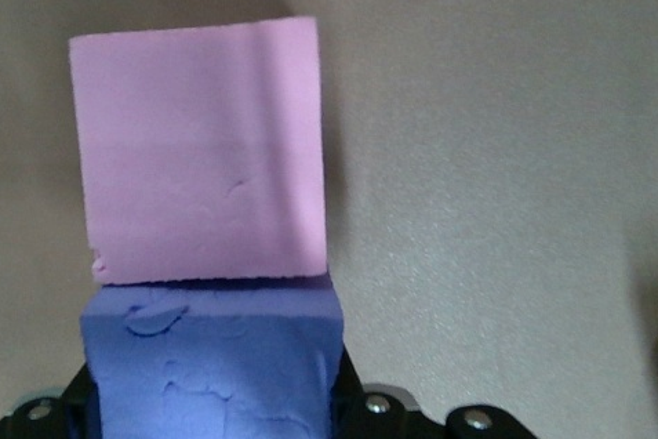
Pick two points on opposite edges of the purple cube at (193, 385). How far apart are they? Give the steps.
Real size ~ 5.7 cm
Opposite edges: (96, 390), (333, 380)
Size in the image = sqrt((333 - 96)**2 + (390 - 380)**2) = 237 px
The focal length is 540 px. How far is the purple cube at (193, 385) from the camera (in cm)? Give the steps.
Distance from the camera = focal length * real size / size in the image = 540 * 5.7 / 237 = 13.0 cm
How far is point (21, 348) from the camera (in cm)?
20.5
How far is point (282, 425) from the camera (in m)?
0.128
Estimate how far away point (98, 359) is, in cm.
12.7
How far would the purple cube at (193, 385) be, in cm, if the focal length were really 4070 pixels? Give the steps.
Distance from the camera = focal length * real size / size in the image = 4070 * 5.7 / 237 = 97.9 cm
